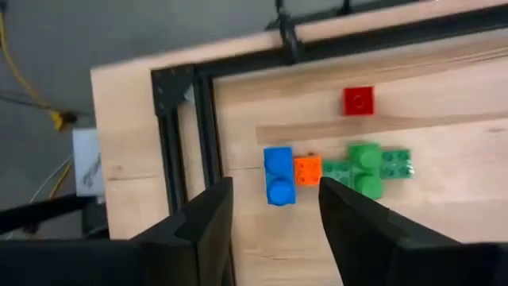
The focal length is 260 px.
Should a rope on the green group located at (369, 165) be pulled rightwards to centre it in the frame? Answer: No
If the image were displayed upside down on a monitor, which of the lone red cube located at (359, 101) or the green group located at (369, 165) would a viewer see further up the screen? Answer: The green group
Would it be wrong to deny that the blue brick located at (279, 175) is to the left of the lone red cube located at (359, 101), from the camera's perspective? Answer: Yes
